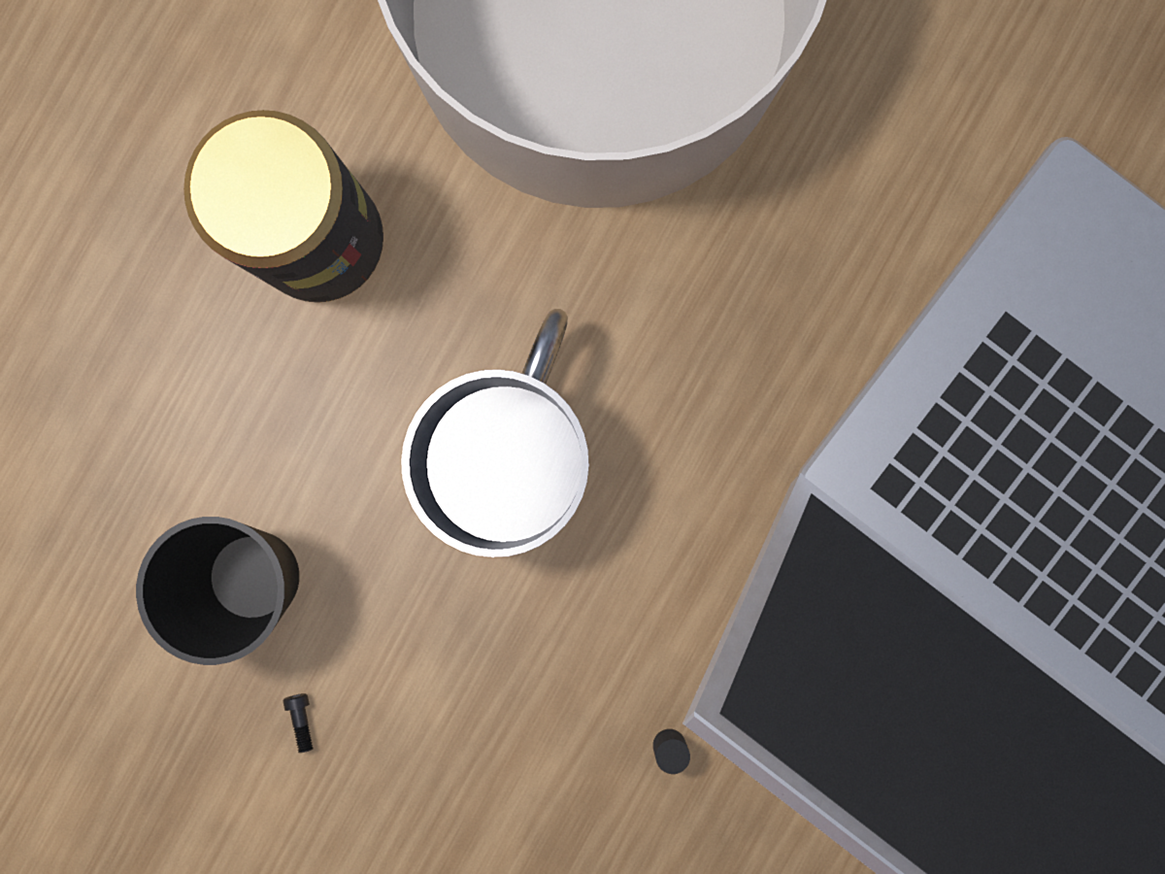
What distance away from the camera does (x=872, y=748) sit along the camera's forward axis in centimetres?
52.1

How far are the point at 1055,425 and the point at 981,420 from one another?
3.7 centimetres

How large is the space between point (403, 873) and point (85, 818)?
0.161 metres

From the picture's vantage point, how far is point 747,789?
25.89 inches

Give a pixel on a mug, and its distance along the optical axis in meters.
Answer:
[498,455], 0.658 meters

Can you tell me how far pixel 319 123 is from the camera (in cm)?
66.6

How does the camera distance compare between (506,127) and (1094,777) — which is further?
(506,127)

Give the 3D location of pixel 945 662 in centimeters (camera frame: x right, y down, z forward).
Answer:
(16.5, 10.3, 59.6)

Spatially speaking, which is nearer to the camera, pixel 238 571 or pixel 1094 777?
pixel 1094 777

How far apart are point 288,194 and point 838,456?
0.957ft

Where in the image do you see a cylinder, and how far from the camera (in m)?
(671, 752), 0.632 m

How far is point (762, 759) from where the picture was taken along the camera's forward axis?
1.580 ft

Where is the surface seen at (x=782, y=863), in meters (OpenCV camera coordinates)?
(0.100, 0.214, 0.657)

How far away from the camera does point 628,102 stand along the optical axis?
66.2 cm

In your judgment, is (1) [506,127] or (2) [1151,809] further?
(1) [506,127]

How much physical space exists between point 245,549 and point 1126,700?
0.443 meters

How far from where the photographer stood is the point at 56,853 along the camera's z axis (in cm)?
65.7

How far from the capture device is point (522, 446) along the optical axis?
65.8 centimetres

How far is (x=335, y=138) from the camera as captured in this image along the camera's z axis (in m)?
0.666
